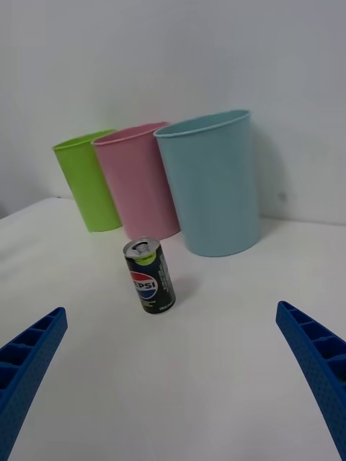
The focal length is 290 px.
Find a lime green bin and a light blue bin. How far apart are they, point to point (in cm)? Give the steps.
Lime green bin: at (78, 162), depth: about 63.8 cm
Light blue bin: at (210, 176), depth: about 43.7 cm
Offset in the image plane: about 27.8 cm
Depth offset = 63.8 - 43.7 = 20.1 cm
Total distance = sqrt(offset in the image plane^2 + depth offset^2) = sqrt(27.8^2 + 20.1^2) = 34.3 cm
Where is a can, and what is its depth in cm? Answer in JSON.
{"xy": [147, 264], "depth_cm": 37.2}
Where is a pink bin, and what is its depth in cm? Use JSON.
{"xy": [133, 168], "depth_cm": 54.0}
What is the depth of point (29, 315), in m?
0.483
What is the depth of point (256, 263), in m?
0.464
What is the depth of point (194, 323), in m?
0.381
